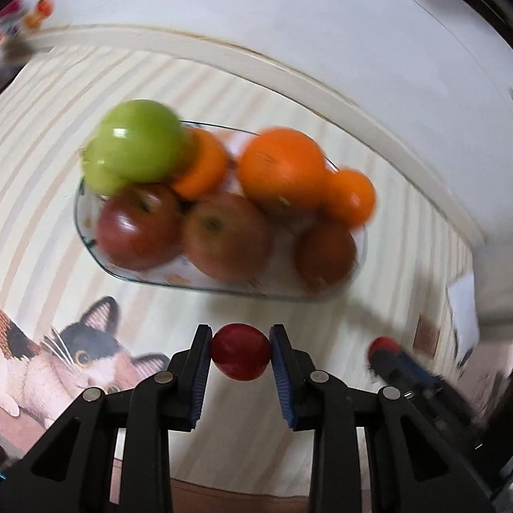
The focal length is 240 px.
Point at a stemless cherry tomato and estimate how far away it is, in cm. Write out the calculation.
Location: (240, 349)
Edges: (212, 338), (267, 365)
Apparent size = √((267 - 212)² + (365 - 338)²) = 61 px
Actual size ≈ 3.0 cm
Depth = focal length × actual size / apparent size = 240 × 3.0 / 61 = 11.8 cm
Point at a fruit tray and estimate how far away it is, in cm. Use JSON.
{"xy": [279, 282], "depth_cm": 20.4}
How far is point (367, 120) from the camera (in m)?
0.255
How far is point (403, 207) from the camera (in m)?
0.286
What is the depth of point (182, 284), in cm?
17.7
